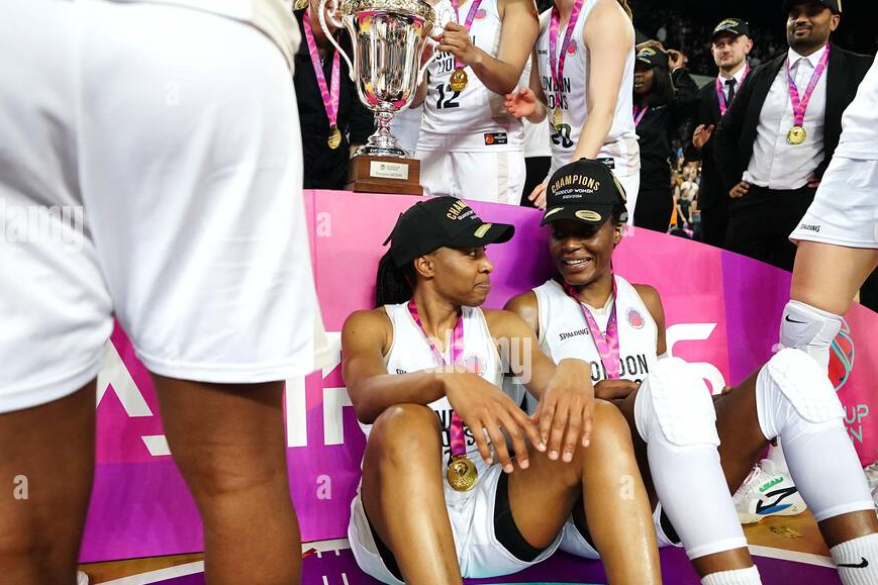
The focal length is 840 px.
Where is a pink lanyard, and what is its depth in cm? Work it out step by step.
Position in the image: (455, 359)
Edges: (415, 302), (463, 455)
Size in the image = √((463 − 415)² + (455 − 302)²) = 160 px
Real size ≈ 26.3 cm
Depth = focal length × real size ÷ size in the image = 840 × 26.3 ÷ 160 = 138.1 cm
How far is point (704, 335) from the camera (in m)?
1.898
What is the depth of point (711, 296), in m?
1.898
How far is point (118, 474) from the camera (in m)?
1.491
